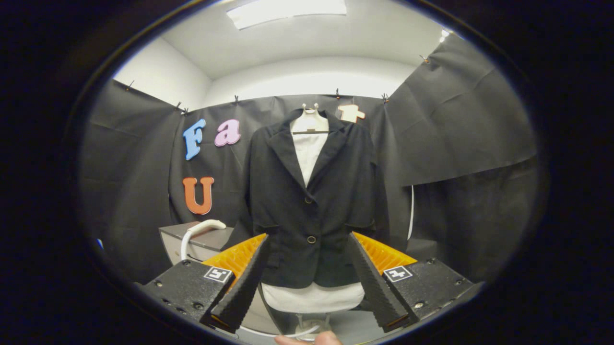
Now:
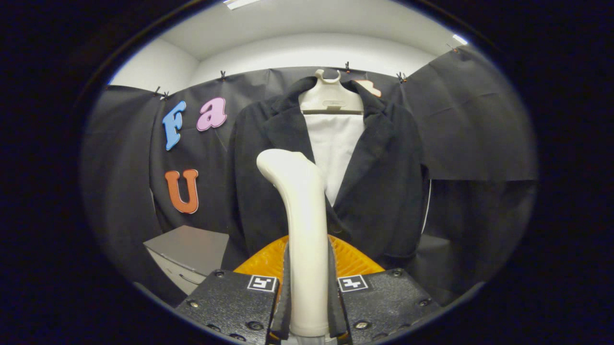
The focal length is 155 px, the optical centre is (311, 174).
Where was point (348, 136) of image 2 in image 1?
[317, 146]
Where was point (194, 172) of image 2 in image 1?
[211, 179]
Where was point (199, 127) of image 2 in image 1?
[217, 143]
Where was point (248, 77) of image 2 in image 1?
[257, 103]
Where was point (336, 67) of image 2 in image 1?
[328, 94]
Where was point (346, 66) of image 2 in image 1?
[336, 92]
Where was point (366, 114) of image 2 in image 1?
[329, 132]
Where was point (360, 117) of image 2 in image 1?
[325, 134]
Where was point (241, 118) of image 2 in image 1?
[254, 136]
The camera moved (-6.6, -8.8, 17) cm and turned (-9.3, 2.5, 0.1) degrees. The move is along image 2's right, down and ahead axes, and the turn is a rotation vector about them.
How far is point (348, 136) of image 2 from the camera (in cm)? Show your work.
In image 1: (317, 146)
Lens distortion: too large to triangulate
Estimated depth ≈ 25.8 cm
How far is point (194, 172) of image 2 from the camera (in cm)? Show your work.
In image 1: (211, 179)
Lens distortion: too large to triangulate
Estimated depth ≈ 66.8 cm
